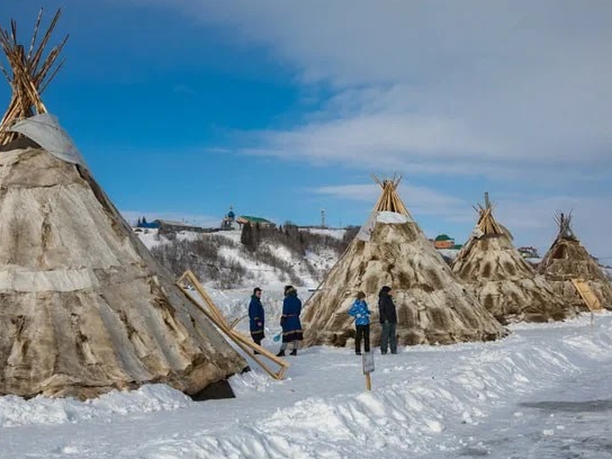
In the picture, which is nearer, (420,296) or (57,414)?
(57,414)

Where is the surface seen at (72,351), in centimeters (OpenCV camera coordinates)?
(-364, 190, 1081)

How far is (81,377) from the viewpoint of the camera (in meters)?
10.5

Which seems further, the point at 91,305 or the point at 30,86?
the point at 30,86

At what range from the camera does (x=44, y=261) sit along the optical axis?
11760 mm

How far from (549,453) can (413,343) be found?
531 inches

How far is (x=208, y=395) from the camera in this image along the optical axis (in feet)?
38.4

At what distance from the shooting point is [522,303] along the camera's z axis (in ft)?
106

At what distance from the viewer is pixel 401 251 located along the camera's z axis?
74.8 ft

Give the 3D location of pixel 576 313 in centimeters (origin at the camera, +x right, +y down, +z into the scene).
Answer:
(1300, 408, 3507)

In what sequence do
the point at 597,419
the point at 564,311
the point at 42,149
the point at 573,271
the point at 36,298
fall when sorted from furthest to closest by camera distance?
1. the point at 573,271
2. the point at 564,311
3. the point at 42,149
4. the point at 36,298
5. the point at 597,419

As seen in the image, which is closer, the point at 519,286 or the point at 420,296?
the point at 420,296

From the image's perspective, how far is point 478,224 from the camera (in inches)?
1361

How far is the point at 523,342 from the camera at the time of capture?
19755mm

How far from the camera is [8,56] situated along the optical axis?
14395mm

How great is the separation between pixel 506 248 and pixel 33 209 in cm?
2553

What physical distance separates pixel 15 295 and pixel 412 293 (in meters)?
13.2

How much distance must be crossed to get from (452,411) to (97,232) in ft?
22.6

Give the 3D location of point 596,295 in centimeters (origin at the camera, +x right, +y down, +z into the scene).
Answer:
(1689, 388, 4251)

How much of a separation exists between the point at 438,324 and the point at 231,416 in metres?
12.6

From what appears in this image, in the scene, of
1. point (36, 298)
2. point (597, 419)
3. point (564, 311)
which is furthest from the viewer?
point (564, 311)

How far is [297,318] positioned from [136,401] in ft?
26.5

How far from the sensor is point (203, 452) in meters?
6.47
